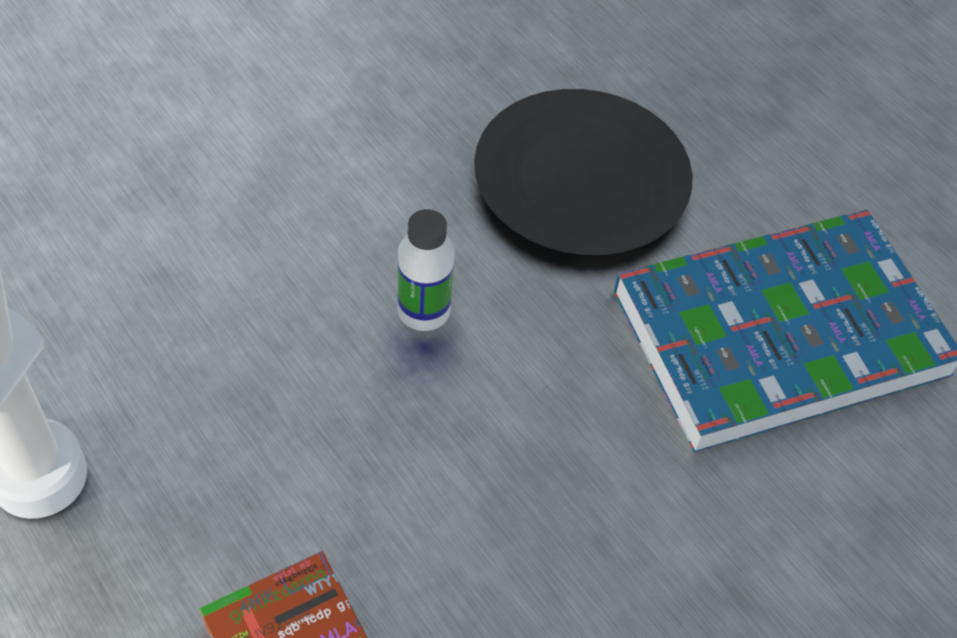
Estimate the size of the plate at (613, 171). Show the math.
Actual size ≈ 19.6 cm
Edge pixels: (475, 171), (691, 171)
Size in pixels = 691 - 475 = 216 px
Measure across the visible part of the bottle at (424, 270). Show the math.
Actual size ≈ 4.3 cm
Edge pixels: (398, 270), (452, 270)
Size in pixels = 452 - 398 = 54 px
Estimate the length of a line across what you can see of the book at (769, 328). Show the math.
Actual size ≈ 24.3 cm
Edge pixels: (650, 364), (918, 285)
Size in pixels = √((918 - 650)² + (364 - 285)²) = 279 px
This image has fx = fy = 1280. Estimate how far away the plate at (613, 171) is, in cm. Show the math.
Depth = focal length × actual size / size in pixels = 1280 × 19.6 / 216 = 116.1 cm
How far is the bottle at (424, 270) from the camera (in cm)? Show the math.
Depth = focal length × actual size / size in pixels = 1280 × 4.3 / 54 = 101.9 cm
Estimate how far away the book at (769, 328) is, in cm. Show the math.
Depth = focal length × actual size / size in pixels = 1280 × 24.3 / 279 = 111.5 cm
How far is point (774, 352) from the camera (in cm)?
103.0
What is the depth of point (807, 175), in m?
1.178
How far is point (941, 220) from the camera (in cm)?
115.7
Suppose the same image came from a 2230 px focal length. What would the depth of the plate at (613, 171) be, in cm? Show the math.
Depth = focal length × actual size / size in pixels = 2230 × 19.6 / 216 = 202.4 cm
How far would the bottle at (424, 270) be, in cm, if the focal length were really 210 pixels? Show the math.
Depth = focal length × actual size / size in pixels = 210 × 4.3 / 54 = 16.7 cm
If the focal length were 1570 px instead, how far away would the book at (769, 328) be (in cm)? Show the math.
Depth = focal length × actual size / size in pixels = 1570 × 24.3 / 279 = 136.7 cm
